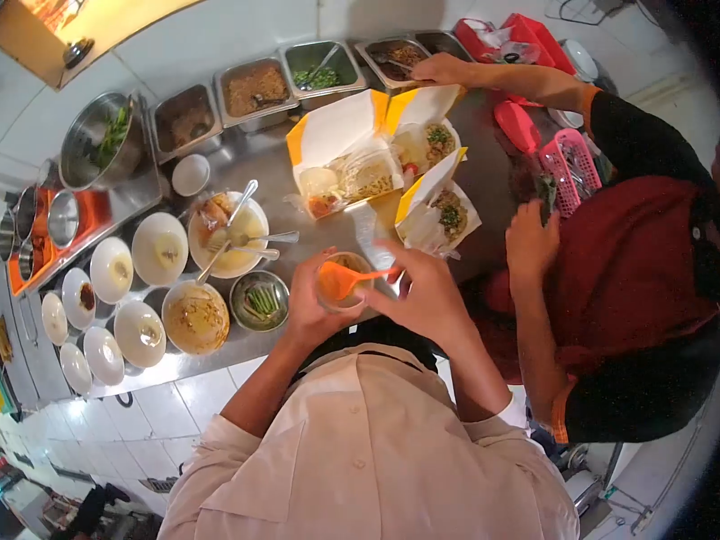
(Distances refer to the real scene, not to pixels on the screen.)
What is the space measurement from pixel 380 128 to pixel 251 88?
0.318m

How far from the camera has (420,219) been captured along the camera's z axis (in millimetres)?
561

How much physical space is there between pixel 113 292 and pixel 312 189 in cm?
55.7

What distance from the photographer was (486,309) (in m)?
0.607

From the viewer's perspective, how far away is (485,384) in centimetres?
31.0

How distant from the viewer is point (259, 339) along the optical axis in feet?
1.833

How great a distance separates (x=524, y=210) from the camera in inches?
15.74

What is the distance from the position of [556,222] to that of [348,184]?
1.330 ft

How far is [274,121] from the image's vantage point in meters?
0.552

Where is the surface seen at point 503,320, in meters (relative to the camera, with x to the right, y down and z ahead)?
(0.353, 0.120, 0.606)

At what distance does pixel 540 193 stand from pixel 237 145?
77.9 centimetres

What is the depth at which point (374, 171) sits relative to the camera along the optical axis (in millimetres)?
555

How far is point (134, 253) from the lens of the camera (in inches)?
19.50

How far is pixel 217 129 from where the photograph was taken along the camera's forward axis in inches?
17.53

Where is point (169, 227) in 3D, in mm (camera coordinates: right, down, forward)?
(-422, -96, 509)

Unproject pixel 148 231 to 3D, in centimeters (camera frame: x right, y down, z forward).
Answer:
(-48.4, -9.1, 49.8)
